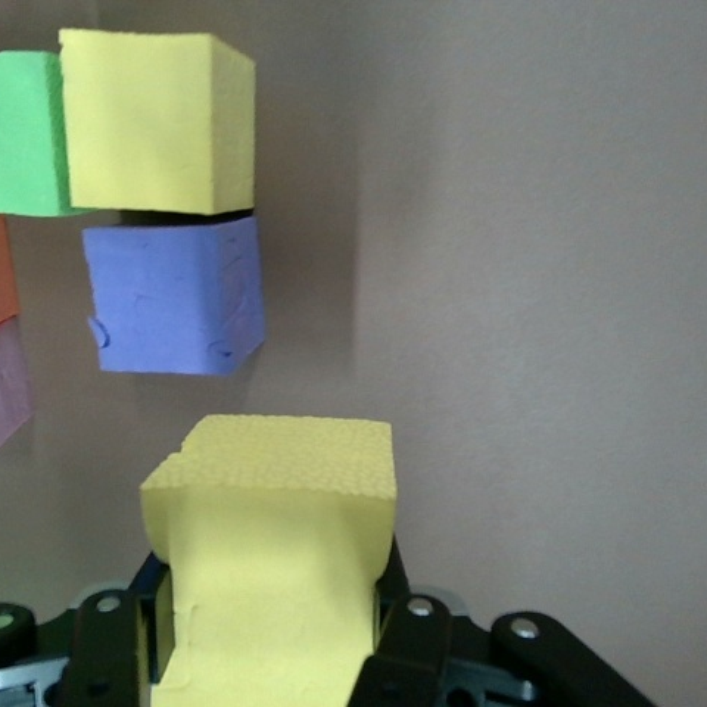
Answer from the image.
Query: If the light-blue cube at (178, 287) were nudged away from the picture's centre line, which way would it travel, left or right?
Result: left
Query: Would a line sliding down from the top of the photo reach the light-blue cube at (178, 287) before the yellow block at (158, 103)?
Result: no
